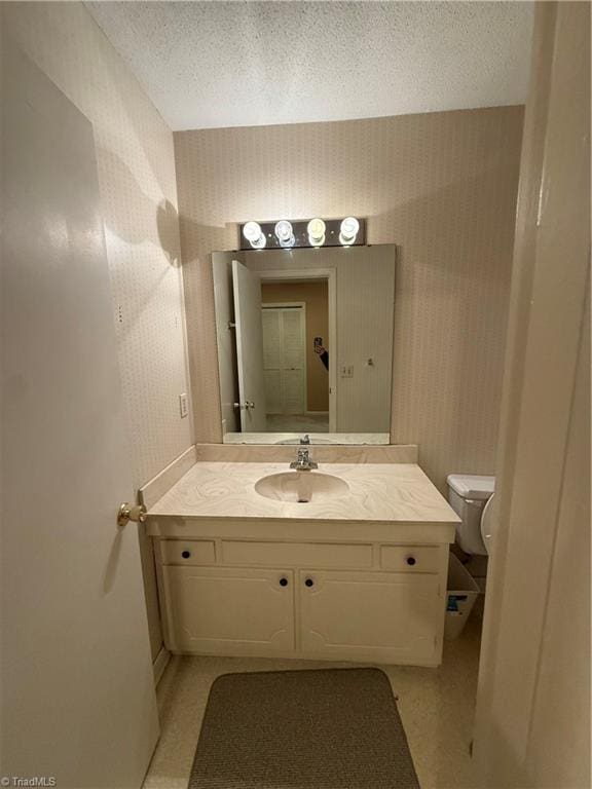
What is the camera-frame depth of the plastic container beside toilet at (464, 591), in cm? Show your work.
Edge pixels: (453, 552), (448, 640)
Real size across the view ≈ 39.5 cm
Apparent size = sqrt((453 - 448)^2 + (640 - 552)^2) = 88 px
Focal length ≈ 310 px
Depth = focal length * real size / apparent size = 310 * 39.5 / 88 = 139.1 cm
